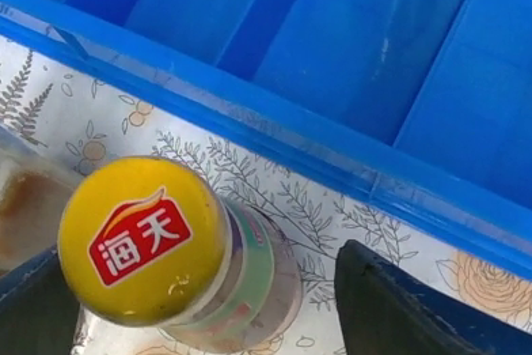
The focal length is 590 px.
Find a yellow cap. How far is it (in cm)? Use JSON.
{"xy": [145, 230], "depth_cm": 10.9}
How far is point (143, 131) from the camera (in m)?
0.321
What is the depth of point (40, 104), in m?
0.335
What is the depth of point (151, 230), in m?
0.109
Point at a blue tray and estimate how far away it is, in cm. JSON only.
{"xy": [489, 80], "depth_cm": 28.9}
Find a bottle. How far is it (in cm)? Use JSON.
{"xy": [177, 260], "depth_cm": 10.7}
